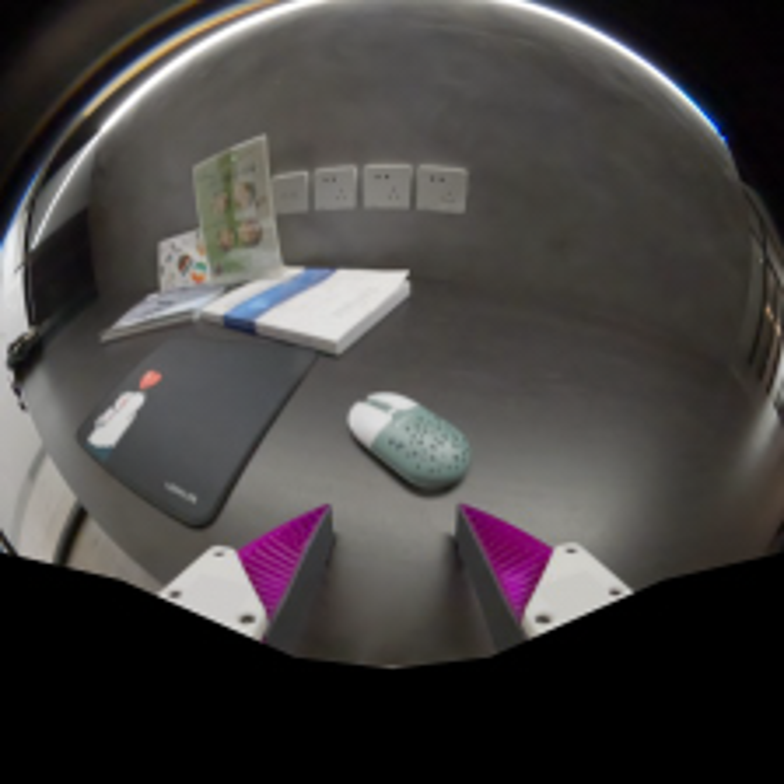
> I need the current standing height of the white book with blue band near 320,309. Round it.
0.04 meters
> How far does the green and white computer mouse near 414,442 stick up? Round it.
0.03 meters
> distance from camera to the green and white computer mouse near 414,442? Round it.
0.22 meters
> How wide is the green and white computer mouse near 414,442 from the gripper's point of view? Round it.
0.05 meters
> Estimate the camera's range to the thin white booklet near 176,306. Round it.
0.50 meters
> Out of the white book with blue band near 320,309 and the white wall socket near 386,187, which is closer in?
the white book with blue band
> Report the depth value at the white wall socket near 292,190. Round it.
0.50 meters
